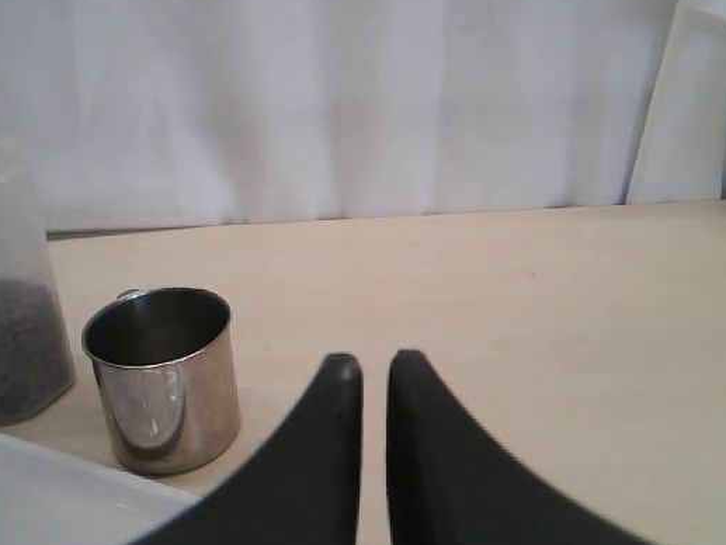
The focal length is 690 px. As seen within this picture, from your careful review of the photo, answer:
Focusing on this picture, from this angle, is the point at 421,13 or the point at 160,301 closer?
the point at 160,301

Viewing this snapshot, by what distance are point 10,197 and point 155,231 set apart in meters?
0.314

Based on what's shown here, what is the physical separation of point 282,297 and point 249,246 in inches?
4.23

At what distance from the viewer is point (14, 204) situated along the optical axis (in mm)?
399

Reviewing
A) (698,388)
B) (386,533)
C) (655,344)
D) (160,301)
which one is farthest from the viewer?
(655,344)

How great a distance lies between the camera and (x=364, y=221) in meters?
0.722

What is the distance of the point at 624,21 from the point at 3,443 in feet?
2.023

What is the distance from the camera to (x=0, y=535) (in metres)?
0.369

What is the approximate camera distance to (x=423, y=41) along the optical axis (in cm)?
64.2

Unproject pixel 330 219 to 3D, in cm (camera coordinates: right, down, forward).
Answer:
(-3.4, -5.6, 72.7)

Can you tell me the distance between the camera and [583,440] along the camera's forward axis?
1.411 feet

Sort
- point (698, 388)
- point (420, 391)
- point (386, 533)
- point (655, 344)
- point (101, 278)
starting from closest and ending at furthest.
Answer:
point (420, 391) → point (386, 533) → point (698, 388) → point (655, 344) → point (101, 278)

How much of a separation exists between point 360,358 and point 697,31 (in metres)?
0.458

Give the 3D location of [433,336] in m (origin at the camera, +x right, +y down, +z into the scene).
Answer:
(0.054, 0.049, 0.531)

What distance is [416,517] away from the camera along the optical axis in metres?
0.081

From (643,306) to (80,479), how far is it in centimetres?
43.2

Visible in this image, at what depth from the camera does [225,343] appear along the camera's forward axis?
0.397 m

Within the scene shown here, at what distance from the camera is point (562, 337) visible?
52.8cm

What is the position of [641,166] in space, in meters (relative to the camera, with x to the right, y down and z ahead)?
(0.290, -0.111, 0.728)

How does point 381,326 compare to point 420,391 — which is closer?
point 420,391

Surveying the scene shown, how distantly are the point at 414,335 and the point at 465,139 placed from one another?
0.827ft

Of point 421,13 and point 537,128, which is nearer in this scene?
point 421,13

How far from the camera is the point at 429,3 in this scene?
0.625m
